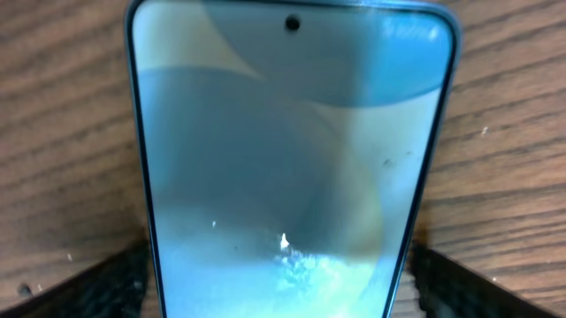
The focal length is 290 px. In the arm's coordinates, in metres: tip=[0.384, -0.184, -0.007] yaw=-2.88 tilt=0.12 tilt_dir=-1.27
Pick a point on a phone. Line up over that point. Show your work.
Phone: pixel (289, 89)
Spot straight below the gripper: (280, 261)
Offset right in the image ≈ 0.002 m
Offset up in the image ≈ 0.056 m
Image right, in the arm's axes = (cos(yaw), sin(yaw)) = (cos(-2.88), sin(-2.88)) = (-0.966, -0.259)
Image up, in the arm's axes = (-sin(yaw), cos(yaw)) = (0.259, -0.966)
Move = offset right × image right + offset up × image up = 0.002 × (-0.966, -0.259) + 0.056 × (0.259, -0.966) = (0.013, -0.055) m
New position = tip + move = (0.384, -0.184) + (0.013, -0.055) = (0.397, -0.239) m
Distance to move = √(0.013² + (-0.055)²) = 0.057 m
Lined up before moving (within 0.02 m)? 0.057 ≥ 0.02, so no
